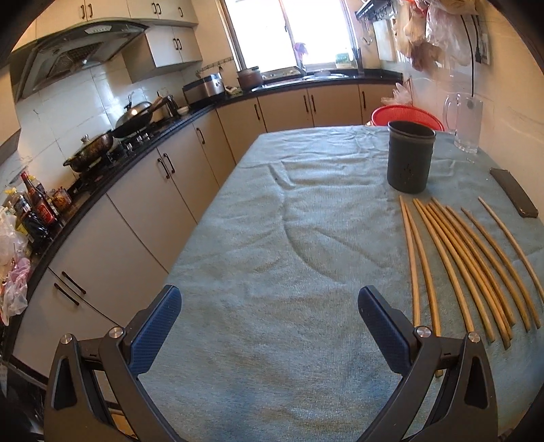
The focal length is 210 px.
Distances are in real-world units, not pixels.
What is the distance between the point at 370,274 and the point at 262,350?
0.449ft

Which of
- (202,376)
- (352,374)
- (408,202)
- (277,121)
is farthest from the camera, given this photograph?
(277,121)

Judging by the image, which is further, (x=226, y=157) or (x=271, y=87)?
(x=226, y=157)

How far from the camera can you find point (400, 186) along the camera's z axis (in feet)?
0.932

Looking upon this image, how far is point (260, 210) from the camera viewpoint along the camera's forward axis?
12.98 inches

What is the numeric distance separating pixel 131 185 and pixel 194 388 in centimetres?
90.0

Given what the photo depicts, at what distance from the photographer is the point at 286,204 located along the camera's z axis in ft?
1.065

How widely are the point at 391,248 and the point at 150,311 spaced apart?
24.7 centimetres

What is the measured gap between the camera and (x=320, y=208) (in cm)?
30.2

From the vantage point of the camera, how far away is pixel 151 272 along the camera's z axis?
0.886 metres

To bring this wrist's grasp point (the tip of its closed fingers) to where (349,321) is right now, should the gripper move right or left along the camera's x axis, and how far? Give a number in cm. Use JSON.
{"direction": "right", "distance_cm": 7.5}

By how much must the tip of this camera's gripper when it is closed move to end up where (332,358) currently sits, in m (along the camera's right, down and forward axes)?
(0.055, 0.082, 0.022)

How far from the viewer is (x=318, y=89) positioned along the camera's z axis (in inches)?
46.58

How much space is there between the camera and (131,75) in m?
1.051

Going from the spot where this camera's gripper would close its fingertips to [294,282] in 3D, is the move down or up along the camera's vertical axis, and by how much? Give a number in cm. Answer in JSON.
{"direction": "down", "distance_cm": 2.6}

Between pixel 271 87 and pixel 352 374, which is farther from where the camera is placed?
pixel 271 87

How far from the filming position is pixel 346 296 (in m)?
0.195

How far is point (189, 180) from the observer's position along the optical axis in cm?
118.8

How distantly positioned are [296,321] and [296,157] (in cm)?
35.2

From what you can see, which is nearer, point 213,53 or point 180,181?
point 180,181

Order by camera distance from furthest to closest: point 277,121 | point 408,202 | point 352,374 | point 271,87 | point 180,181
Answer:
point 277,121, point 271,87, point 180,181, point 408,202, point 352,374

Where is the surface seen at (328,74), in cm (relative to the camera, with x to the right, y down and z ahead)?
(45.0, -118.2, 126.2)

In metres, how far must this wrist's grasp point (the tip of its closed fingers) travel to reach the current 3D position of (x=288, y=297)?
0.091

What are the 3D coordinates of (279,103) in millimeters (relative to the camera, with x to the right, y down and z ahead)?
(62, -880, 1316)

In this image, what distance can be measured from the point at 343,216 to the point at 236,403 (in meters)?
0.261

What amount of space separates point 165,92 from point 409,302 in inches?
85.84

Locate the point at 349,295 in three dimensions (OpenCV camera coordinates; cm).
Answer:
(8.0, 7.0, 19.5)
